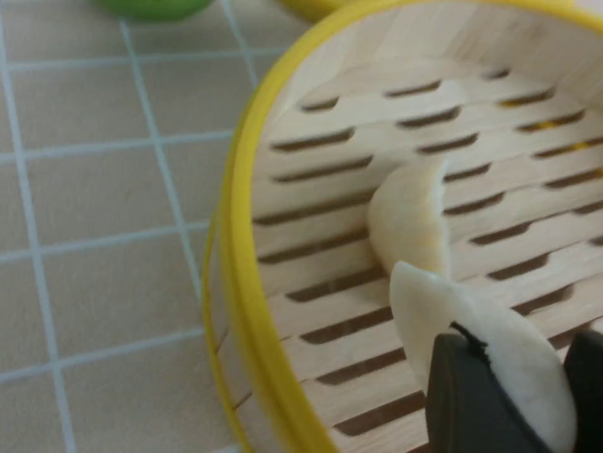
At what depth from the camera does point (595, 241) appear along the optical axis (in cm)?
22.5

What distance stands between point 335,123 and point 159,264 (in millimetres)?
82

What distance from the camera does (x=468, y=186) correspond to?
0.218m

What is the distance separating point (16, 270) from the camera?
18.5cm

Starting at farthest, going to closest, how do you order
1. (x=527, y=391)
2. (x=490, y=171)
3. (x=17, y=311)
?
(x=490, y=171) > (x=17, y=311) > (x=527, y=391)

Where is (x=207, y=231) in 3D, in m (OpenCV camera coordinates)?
(-0.035, 0.002, 0.210)

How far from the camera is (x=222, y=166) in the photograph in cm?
22.5

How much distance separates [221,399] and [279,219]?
0.062m

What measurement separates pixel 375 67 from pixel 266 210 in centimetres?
8.0

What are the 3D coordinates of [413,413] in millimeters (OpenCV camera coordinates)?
(33, 54, 165)

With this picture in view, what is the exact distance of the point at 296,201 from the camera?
19.5 cm

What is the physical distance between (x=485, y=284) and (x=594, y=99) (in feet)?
0.362

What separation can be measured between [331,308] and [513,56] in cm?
14.0

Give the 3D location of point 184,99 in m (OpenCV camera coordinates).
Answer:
(-0.048, -0.052, 0.235)

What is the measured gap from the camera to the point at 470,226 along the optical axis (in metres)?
0.211

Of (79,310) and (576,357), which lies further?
(79,310)

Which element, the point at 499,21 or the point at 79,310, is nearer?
the point at 79,310

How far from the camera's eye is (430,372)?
0.116m

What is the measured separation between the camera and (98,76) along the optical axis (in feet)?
0.751

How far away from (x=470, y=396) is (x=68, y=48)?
210mm

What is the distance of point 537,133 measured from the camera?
240 mm

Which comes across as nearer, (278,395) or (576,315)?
(278,395)

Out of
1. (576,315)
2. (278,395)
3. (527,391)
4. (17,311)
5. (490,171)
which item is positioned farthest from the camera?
(490,171)
